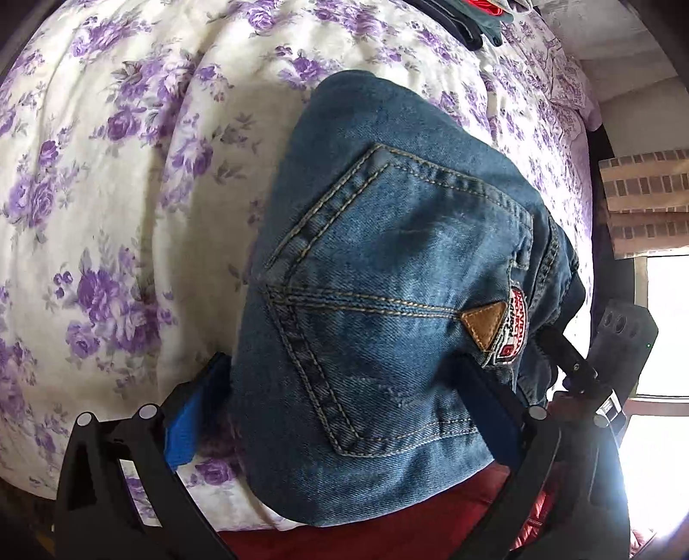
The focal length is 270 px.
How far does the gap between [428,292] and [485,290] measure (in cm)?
3.5

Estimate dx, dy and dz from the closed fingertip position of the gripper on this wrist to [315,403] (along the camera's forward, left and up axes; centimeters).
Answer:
(-5.7, 0.8, -0.1)

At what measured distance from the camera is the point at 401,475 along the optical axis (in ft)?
0.251

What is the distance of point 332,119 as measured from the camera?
0.265 ft

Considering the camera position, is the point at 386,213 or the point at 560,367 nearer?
the point at 386,213

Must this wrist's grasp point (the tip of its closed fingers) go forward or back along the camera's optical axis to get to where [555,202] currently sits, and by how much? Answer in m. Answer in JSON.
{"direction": "forward", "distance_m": 0.185}

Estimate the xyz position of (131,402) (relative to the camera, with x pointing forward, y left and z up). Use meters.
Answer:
(0.073, 0.085, -0.049)

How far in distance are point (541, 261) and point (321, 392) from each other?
0.438 feet

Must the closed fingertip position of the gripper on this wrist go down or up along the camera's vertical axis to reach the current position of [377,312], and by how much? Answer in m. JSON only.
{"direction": "up", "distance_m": 0.026}

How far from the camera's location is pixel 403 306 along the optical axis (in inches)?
3.11

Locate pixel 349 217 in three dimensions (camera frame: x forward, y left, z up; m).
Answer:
(0.077, -0.002, 0.019)

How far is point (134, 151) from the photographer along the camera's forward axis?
74 millimetres

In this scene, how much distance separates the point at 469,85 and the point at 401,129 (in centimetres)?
21.2

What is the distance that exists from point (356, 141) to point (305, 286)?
5.0 cm

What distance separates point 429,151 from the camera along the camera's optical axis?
0.084 meters

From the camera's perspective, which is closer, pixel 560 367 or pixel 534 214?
pixel 534 214

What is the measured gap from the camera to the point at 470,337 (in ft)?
0.316

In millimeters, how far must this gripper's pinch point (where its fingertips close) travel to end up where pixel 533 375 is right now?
127

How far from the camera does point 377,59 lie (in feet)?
0.443

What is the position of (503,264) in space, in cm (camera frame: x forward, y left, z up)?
(10.2, -7.1, 0.8)

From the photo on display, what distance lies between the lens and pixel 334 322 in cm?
7.5

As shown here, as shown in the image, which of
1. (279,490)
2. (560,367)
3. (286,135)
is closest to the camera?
(279,490)

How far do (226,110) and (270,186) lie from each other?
44mm

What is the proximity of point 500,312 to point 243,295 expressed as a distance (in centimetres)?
10.7

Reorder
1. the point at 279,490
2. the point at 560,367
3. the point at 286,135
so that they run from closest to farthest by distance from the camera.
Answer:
1. the point at 279,490
2. the point at 286,135
3. the point at 560,367

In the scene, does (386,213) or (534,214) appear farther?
(534,214)

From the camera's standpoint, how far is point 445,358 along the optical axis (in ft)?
0.296
